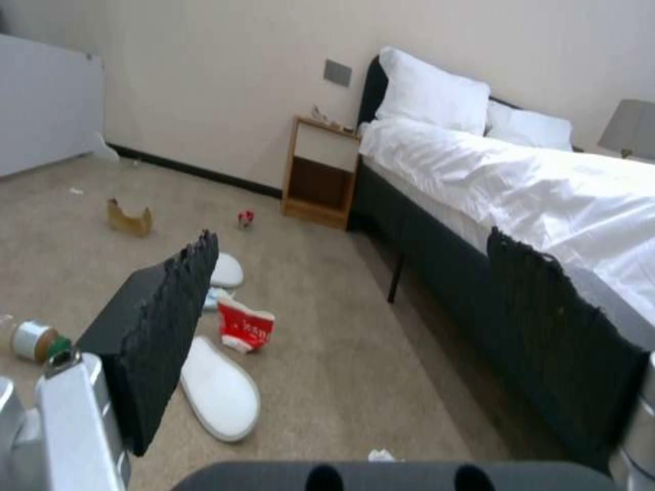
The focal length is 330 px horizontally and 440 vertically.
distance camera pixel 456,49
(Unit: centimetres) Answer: 222.6 cm
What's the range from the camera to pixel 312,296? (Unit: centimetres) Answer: 124.5 cm
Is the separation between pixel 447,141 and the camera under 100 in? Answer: yes
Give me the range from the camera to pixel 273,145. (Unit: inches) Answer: 86.2 in
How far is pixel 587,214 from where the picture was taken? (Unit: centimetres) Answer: 58.8 cm
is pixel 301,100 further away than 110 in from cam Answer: no
